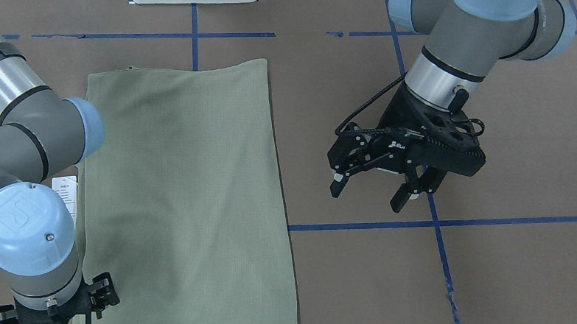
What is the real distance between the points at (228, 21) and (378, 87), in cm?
32.1
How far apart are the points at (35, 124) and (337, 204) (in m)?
0.512
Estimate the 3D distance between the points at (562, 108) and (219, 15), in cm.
68.4
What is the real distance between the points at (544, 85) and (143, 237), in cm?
81.1
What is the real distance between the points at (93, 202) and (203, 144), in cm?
20.9
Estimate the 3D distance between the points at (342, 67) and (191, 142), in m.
0.334
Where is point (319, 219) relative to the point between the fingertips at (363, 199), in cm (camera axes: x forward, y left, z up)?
15.9, 3.3, -4.4
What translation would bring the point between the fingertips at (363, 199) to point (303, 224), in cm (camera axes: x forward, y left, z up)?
15.4, 6.1, -5.2
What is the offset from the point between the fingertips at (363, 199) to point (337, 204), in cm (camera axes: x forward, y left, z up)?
17.5, 0.0, -2.0
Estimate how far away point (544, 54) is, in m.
0.590
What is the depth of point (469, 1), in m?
0.509
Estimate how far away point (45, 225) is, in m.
0.443
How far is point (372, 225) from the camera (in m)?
0.850
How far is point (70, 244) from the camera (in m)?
0.482
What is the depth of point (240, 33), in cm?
100.8
